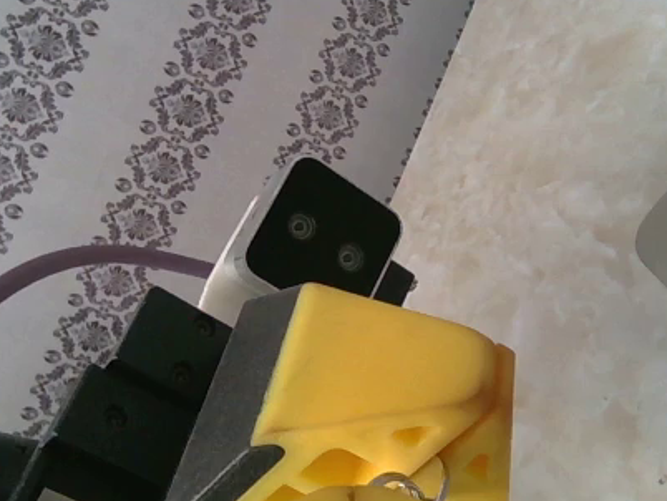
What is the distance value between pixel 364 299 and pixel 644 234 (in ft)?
0.592

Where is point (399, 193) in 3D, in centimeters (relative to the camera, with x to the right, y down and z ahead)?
(6.4, -5.5, 63.9)

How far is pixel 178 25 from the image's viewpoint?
627mm

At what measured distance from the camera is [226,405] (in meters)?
0.124

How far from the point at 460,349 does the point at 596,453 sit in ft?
0.883

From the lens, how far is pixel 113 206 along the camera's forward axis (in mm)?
627

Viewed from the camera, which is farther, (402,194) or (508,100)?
(402,194)

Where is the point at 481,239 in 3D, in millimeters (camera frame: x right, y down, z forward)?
(112, -8, 492)

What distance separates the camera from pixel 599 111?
0.430 metres

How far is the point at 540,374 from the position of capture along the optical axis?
1.279 ft

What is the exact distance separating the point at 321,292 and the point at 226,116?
561mm

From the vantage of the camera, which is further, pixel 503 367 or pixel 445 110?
pixel 445 110

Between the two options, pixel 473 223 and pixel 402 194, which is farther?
pixel 402 194

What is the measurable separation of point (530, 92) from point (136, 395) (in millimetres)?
438

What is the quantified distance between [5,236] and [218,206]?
0.643 feet

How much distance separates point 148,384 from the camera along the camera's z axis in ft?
0.512

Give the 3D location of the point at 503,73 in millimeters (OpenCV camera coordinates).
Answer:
(144, -149, 554)

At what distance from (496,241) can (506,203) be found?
0.099 feet

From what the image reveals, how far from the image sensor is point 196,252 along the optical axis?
661 millimetres

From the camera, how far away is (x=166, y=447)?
153mm

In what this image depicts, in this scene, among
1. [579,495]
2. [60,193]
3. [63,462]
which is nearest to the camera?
[63,462]

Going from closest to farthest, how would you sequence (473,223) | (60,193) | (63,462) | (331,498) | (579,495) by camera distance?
1. (331,498)
2. (63,462)
3. (579,495)
4. (473,223)
5. (60,193)

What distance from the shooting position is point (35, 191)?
60.0 cm
